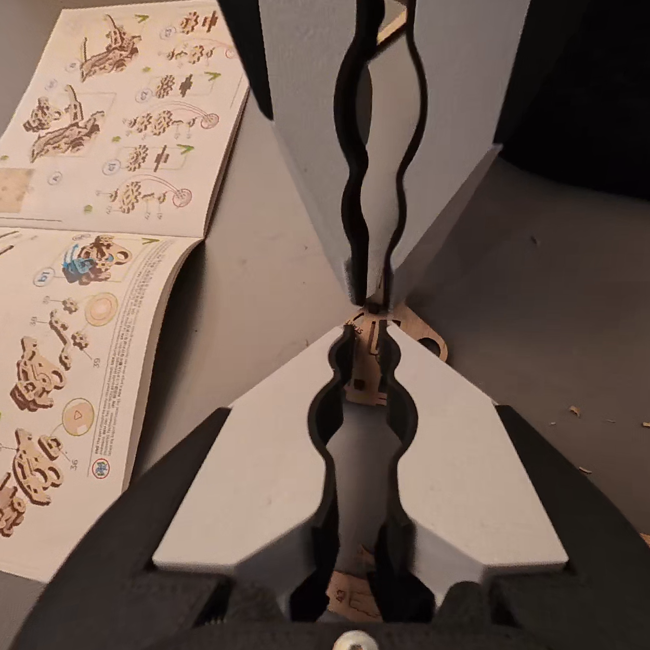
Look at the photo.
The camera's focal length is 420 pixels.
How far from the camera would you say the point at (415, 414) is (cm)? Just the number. 9.0
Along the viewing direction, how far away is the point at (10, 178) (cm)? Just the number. 25.2
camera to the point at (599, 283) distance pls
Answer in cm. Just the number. 15.0
